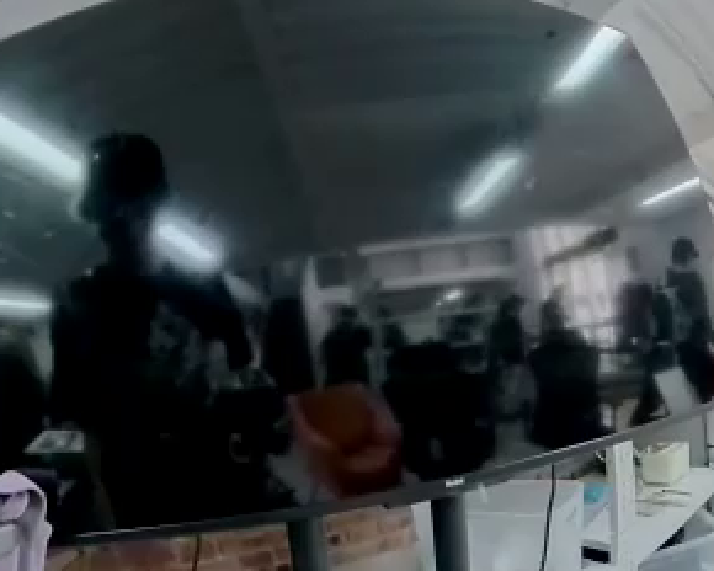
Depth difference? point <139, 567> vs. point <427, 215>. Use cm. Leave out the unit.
36.7
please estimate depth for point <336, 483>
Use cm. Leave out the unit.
33.1
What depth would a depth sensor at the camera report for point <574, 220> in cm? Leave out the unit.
49.7
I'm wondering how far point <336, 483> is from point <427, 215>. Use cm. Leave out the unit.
30.6
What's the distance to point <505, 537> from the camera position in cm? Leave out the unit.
67.6
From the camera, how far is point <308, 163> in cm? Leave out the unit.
41.8
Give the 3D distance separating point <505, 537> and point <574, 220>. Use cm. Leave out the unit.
63.6
